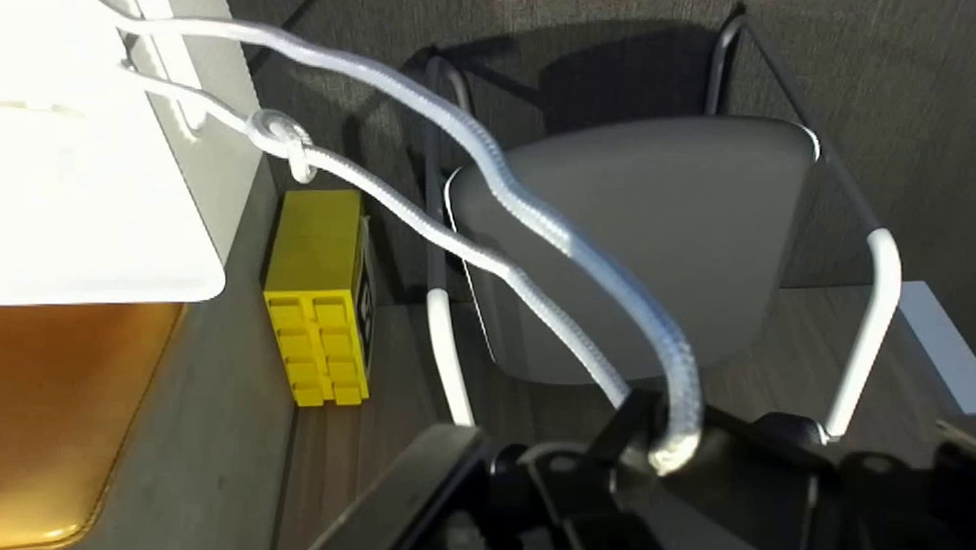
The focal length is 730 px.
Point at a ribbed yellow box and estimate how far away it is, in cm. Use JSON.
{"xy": [318, 295], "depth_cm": 125.8}
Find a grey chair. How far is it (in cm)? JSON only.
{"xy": [697, 217], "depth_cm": 98.9}
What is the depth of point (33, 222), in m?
0.50
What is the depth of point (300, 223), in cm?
138.7
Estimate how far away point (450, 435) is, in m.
0.14
